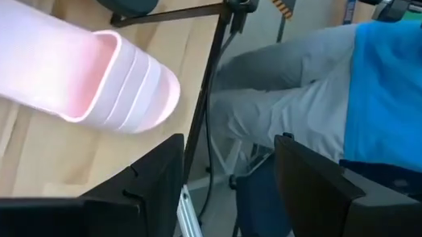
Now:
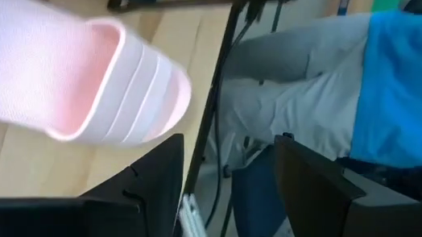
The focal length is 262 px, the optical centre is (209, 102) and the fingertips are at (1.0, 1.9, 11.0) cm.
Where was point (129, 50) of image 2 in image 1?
[124, 54]
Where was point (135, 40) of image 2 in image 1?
[130, 46]
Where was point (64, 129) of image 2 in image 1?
[72, 114]
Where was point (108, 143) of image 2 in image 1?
[108, 129]
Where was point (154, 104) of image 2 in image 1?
[147, 99]
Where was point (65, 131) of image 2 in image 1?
[73, 116]
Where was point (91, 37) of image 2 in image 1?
[95, 45]
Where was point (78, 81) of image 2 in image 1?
[84, 79]
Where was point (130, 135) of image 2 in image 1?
[127, 123]
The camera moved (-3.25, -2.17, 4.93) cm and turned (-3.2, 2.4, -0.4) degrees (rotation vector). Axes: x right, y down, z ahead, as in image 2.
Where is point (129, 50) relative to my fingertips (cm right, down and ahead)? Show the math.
Same point in image 1: (124, 54)
Lens distortion: small
Corrected for the turn = (124, 54) rotated by (3.2, -2.4, 0.4) degrees = (111, 37)
Parallax in x = 111 - 129 = -18 px
Pixels from centre = 111 - 209 = -98 px
Depth = (focal length * move right - pixels from centre * move ahead) / parallax = (262 * (-3.25) - (-98) * 4.93) / (-18) = (-851.5 - (-483.14)) / (-18) = -368.36 / (-18) = 20.5 cm
Right of the camera = (x - centre x) * depth / focal length = (129 - 209) * 20.5 / 262 = -6.3 cm
Down from the camera = (y - centre y) * depth / focal length = (50 - 102) * 20.5 / 262 = -4.1 cm
From the fingertips = (right, down, depth) - fingertips = (-6.3, -4.1, 20.5) - (1.0, 1.9, 11.0) = (-7.3, -6.0, 9.5) cm
Between the fingers? no
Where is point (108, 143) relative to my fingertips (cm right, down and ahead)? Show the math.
Same point in image 1: (108, 129)
Lens distortion: small
Corrected for the turn = (108, 129) rotated by (3.2, -2.4, 0.4) degrees = (95, 114)
Parallax in y = 114 - 143 = -29 px
Pixels from centre = 114 - 102 = 12 px
Depth = (focal length * move down - pixels from centre * move ahead) / parallax = (262 * (-2.17) - 12 * 4.93) / (-29) = (-568.54 - 59.16) / (-29) = -627.7 / (-29) = 21.6 cm
Right of the camera = (x - centre x) * depth / focal length = (108 - 209) * 21.6 / 262 = -8.3 cm
Down from the camera = (y - centre y) * depth / focal length = (143 - 102) * 21.6 / 262 = 3.4 cm
From the fingertips = (right, down, depth) - fingertips = (-8.3, 3.4, 21.6) - (1.0, 1.9, 11.0) = (-9.3, 1.5, 10.6) cm
Between the fingers? no
